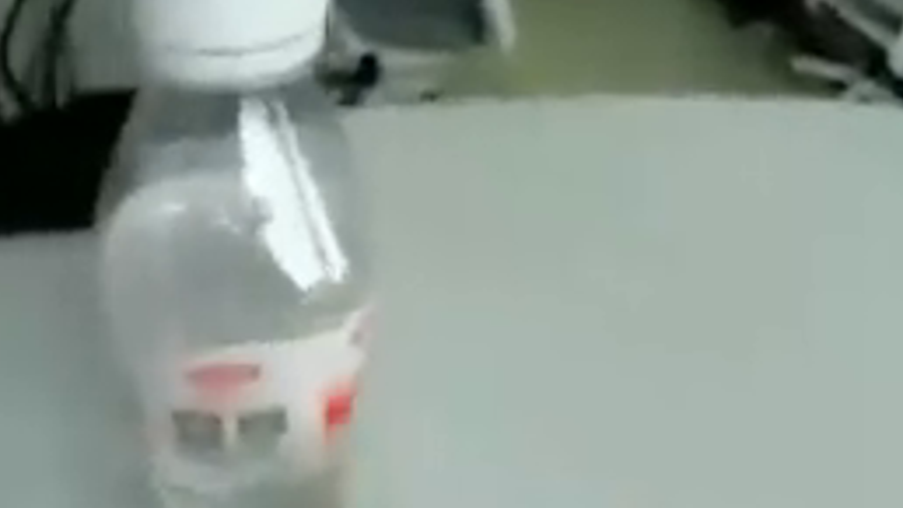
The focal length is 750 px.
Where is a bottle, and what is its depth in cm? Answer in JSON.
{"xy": [232, 225], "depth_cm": 12.3}
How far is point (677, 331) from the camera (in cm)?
30.5
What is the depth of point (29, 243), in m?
0.306
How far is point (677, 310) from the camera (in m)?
0.314
